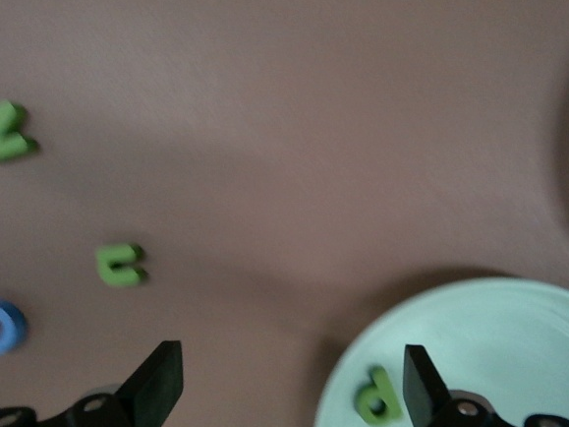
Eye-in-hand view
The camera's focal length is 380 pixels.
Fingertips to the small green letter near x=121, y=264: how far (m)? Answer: It's 0.136 meters.
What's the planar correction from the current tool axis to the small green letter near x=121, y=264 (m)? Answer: It's 0.111 meters to the left and 0.028 meters up in the gripper's frame.
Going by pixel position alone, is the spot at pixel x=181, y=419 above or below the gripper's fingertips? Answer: In the picture, the spot at pixel x=181, y=419 is below the gripper's fingertips.
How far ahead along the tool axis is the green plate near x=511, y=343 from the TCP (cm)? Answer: Something like 5.7 centimeters.
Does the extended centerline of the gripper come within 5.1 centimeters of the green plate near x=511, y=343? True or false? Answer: False.
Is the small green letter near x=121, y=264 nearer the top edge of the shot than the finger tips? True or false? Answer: True.
